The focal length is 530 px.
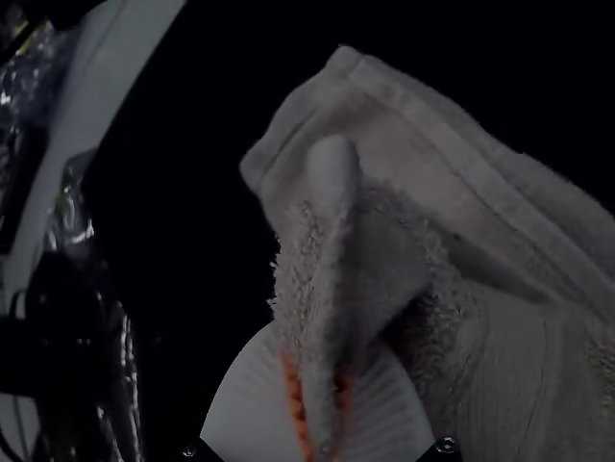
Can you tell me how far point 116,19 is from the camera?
0.641m

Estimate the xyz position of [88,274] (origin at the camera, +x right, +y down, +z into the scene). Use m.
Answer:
(-0.159, 0.023, 0.343)

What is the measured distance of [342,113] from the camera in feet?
0.697

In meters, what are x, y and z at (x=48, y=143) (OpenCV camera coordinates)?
(-0.410, -0.152, 0.708)

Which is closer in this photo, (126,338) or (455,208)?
(455,208)

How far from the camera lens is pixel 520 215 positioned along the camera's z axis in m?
0.167

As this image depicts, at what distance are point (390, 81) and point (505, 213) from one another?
0.240 ft

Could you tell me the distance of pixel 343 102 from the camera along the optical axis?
0.211m

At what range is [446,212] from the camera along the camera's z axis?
185 millimetres

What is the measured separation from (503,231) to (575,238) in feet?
0.088

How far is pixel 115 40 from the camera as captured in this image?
611 mm

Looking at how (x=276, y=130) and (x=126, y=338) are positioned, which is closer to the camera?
(x=276, y=130)

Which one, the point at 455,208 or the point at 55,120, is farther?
the point at 55,120

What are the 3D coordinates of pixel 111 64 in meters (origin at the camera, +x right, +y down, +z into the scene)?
(-0.255, -0.223, 0.586)

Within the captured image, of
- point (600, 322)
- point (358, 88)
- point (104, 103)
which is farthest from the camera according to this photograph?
point (104, 103)

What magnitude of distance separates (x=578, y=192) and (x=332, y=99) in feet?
0.352

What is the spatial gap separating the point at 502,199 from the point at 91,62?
2.194 feet

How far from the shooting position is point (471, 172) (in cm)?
18.1

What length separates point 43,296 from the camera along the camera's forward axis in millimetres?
382

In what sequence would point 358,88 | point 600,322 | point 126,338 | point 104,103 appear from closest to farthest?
point 600,322 < point 358,88 < point 126,338 < point 104,103

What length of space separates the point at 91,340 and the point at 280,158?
20.3 cm

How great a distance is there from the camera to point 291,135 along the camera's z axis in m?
0.221

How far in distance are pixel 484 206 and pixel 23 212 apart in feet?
2.502
